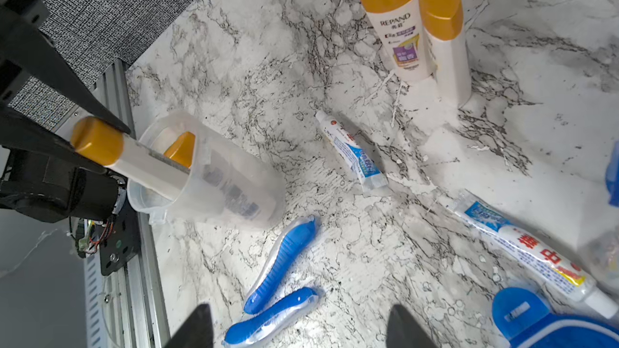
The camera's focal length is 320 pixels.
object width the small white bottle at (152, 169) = 2.3 cm
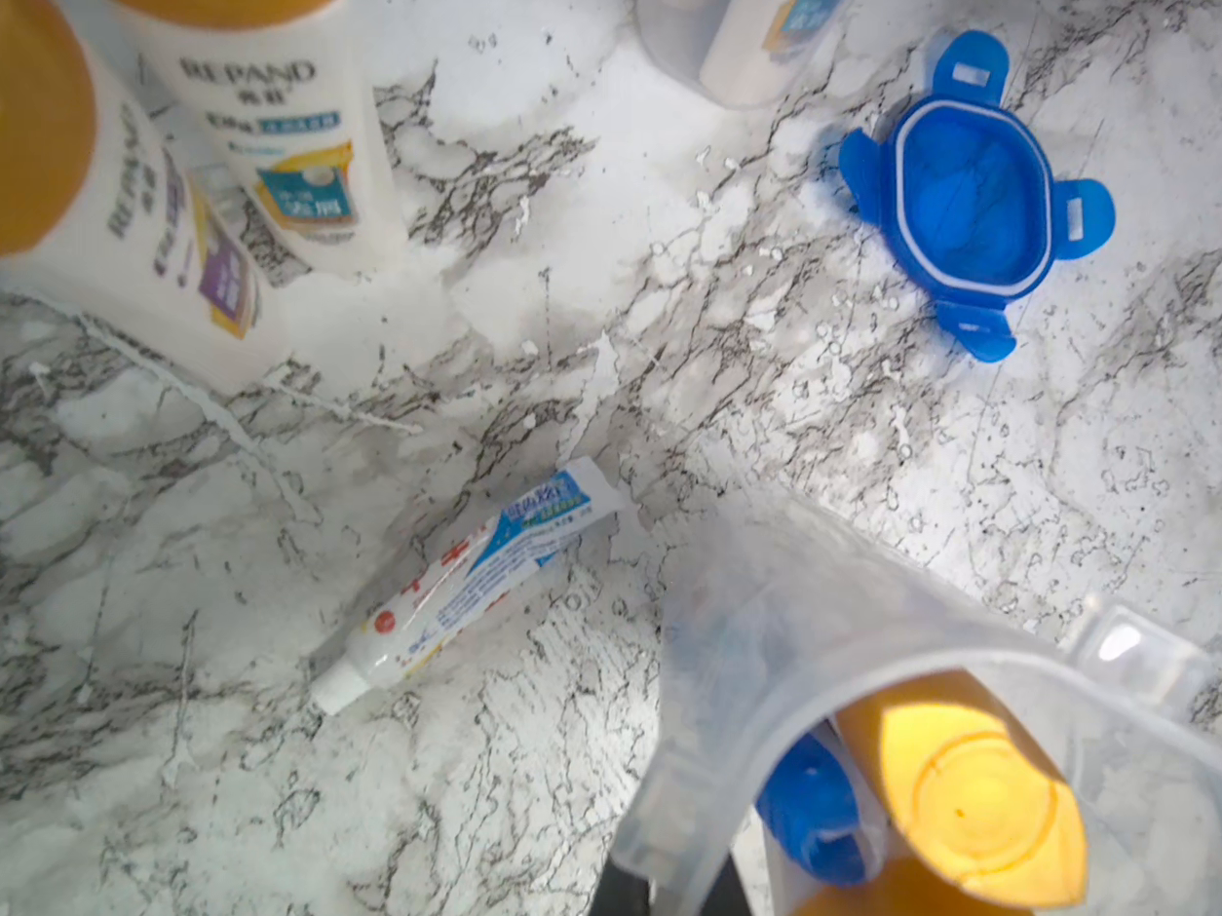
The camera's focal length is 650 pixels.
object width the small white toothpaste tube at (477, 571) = 2.2 cm
